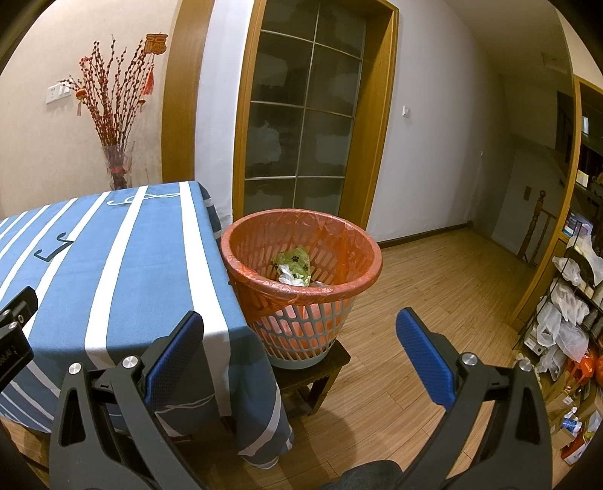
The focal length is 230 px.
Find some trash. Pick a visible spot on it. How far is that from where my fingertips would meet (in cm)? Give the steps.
Where the fingertips would meet: at (303, 309), depth ≈ 12.9 cm
Trash: at (296, 259), depth ≈ 54.8 cm
Ahead = object depth − fingertip depth = 54.8 − 12.9 = 41.9 cm
Right of the fingertips ≈ -1.3 cm
Down from the fingertips ≈ -0.3 cm
Total distance = √(ahead² + right² + down²) = √(41.9² + (-1.3)² + (-0.3)²) = 41.9 cm
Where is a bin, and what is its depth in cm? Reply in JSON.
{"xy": [298, 322], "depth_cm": 34.2}
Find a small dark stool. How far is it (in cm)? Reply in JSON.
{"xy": [294, 382], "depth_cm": 43.7}
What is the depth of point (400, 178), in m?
1.751
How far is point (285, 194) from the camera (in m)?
1.647
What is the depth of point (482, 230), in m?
3.248
